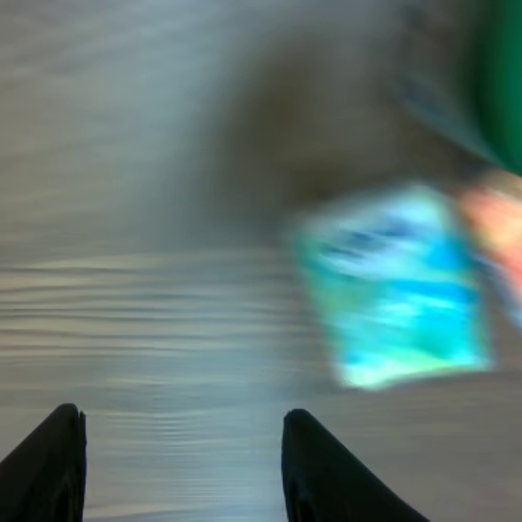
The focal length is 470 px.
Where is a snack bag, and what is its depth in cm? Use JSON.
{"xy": [379, 247], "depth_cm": 16.9}
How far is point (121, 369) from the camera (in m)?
0.242
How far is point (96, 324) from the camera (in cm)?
23.1
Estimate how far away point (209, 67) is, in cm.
17.4
